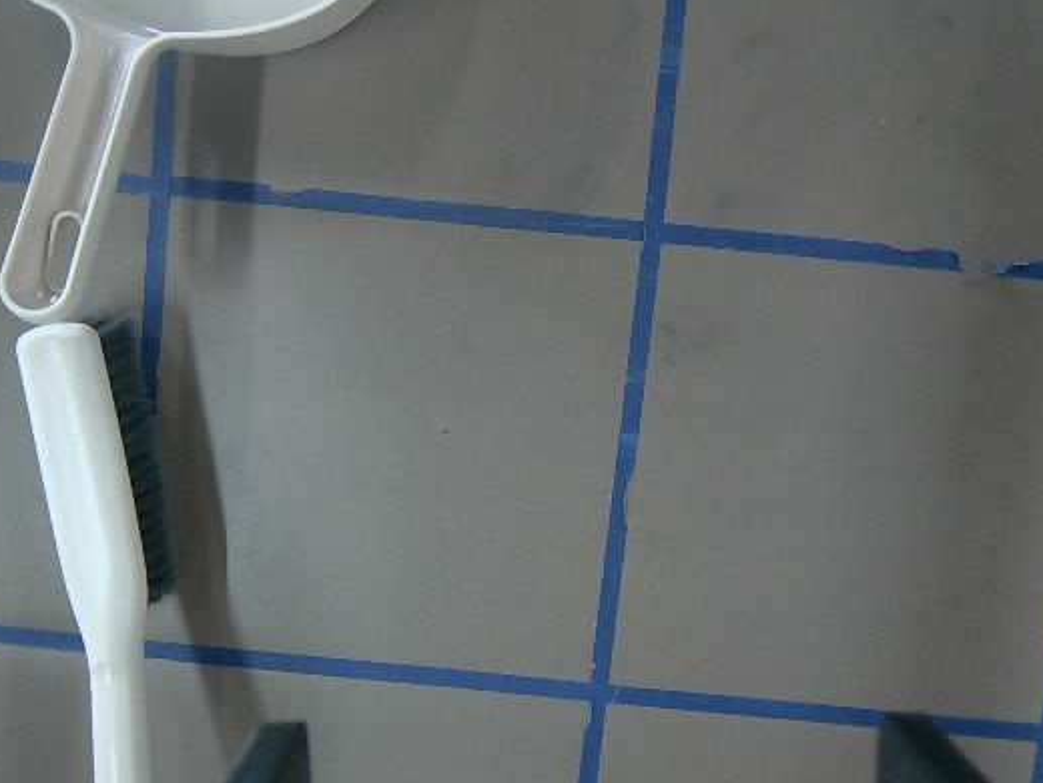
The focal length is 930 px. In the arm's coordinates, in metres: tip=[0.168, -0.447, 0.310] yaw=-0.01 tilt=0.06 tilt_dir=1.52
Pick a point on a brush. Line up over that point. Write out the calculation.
Brush: pixel (81, 370)
Spot straight below the gripper: (547, 490)
Error right in the image ≈ -0.208 m
Error up in the image ≈ 0.067 m
Image right, in the arm's axes = (cos(yaw), sin(yaw)) = (cos(-0.01), sin(-0.01)) = (1.000, -0.010)
Image up, in the arm's axes = (-sin(yaw), cos(yaw)) = (0.010, 1.000)
Move = error right * image right + error up * image up = -0.208 * (1.000, -0.010) + 0.067 * (0.010, 1.000) = (-0.207, 0.069) m
New position = tip + move = (0.168, -0.447) + (-0.207, 0.069) = (-0.039, -0.378) m
Distance to move = sqrt((-0.207)^2 + 0.069^2) = 0.218 m
Already lined up (within 0.02 m)? 0.218 >= 0.02, so no
